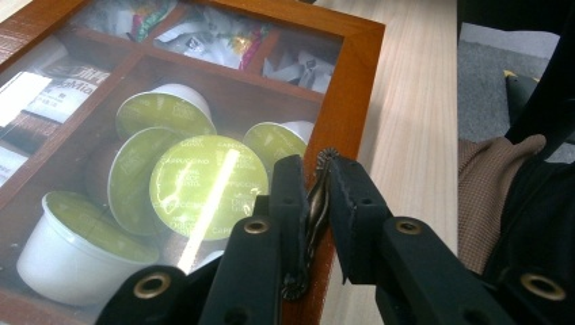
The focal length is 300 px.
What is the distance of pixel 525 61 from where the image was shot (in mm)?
1351

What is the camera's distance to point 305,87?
16.8 cm

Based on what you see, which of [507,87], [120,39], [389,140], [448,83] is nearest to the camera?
[120,39]

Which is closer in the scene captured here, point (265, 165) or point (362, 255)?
point (362, 255)

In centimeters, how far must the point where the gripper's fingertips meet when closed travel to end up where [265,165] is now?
3.0

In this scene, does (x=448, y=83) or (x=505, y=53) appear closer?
(x=448, y=83)

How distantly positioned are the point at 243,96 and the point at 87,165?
8.0 centimetres

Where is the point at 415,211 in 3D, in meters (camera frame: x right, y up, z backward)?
(0.080, -0.031, -0.184)

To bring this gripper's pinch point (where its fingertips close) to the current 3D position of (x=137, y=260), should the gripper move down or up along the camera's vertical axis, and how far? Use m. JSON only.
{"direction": "down", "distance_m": 0.025}

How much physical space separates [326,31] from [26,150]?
0.168m

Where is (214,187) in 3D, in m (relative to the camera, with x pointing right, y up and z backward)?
(-0.031, -0.011, -0.127)

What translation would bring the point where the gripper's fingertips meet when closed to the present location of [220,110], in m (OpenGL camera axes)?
(-0.045, 0.035, -0.042)

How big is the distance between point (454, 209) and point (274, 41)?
0.157 meters

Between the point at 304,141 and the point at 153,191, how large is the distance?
7.1cm

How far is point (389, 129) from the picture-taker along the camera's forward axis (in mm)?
219

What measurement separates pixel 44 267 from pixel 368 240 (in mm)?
120

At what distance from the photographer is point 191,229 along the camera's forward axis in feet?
0.352

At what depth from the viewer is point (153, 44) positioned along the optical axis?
17.5 centimetres

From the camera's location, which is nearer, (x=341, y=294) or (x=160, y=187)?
(x=160, y=187)

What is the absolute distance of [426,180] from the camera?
197 millimetres

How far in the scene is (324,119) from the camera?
5.80 inches

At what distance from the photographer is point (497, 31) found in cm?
143.5

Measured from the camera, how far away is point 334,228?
9.3 centimetres

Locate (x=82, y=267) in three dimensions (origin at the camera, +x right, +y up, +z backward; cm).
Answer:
(-7.9, -4.0, -11.2)

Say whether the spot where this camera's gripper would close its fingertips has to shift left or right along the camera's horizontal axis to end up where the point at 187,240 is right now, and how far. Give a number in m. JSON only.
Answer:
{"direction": "left", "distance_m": 0.045}

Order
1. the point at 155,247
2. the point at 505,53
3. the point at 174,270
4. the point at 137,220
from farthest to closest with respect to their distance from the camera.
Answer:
the point at 505,53 → the point at 137,220 → the point at 155,247 → the point at 174,270

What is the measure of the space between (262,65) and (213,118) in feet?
0.152
